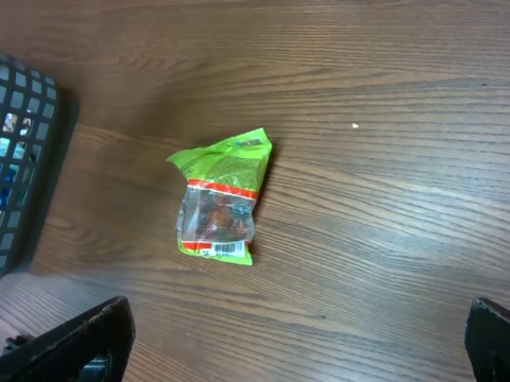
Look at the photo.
Tell me: right or left, which direction moves the gripper toward the white barcode near (x=231, y=249)?
=> left
To withdraw sideways from the green packet near (x=221, y=168), should the gripper move to the left or to the right?
=> right
From the white barcode near (x=231, y=249), is the green packet near (x=221, y=168) down or up in the frame?
=> up
